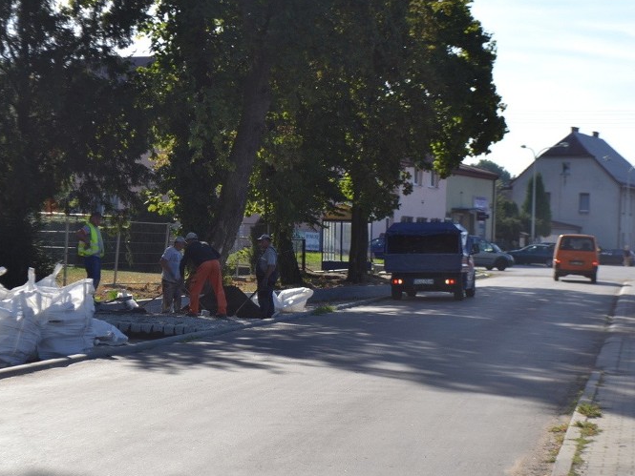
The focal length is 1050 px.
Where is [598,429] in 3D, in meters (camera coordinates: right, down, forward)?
(2.38, 1.63, 8.92)

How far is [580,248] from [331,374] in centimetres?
3342

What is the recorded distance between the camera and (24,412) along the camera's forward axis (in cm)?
928

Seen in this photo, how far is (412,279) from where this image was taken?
96.2 ft

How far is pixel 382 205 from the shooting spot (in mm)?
33314

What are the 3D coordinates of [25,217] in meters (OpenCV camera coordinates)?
(-5.75, -0.40, 20.50)

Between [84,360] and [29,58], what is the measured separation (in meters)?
10.3

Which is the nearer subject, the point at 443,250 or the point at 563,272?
the point at 443,250

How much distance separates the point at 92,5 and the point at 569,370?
566 inches

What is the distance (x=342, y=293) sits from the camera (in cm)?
3047

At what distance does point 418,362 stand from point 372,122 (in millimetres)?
17762

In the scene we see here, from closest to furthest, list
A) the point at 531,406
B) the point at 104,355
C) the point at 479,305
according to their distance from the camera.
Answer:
the point at 531,406, the point at 104,355, the point at 479,305

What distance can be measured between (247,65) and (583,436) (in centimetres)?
1655

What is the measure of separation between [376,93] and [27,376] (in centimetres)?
1970

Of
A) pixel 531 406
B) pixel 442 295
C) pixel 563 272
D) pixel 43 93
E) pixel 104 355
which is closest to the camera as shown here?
pixel 531 406

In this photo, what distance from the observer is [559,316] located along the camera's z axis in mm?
24471

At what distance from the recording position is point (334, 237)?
153 feet

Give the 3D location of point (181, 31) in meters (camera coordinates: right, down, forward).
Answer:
(-3.07, -4.67, 23.67)

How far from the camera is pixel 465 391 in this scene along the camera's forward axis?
447 inches

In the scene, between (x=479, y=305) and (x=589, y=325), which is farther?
(x=479, y=305)

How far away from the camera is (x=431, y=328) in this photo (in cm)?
1954

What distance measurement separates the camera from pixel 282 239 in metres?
32.5

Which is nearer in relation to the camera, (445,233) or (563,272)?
(445,233)
